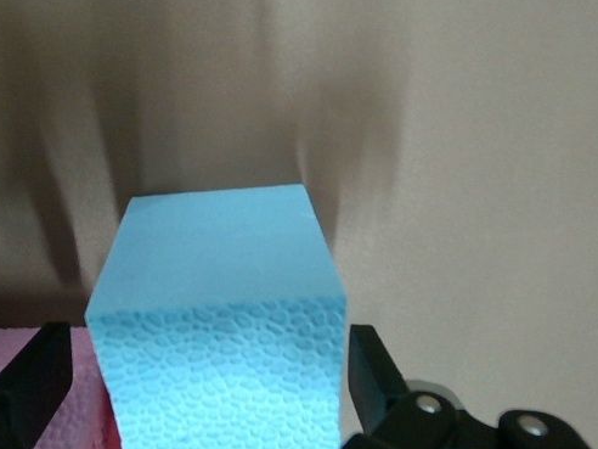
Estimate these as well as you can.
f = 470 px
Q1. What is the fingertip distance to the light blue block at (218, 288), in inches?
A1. Around 2.5 inches

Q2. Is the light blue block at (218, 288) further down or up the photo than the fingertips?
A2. Up

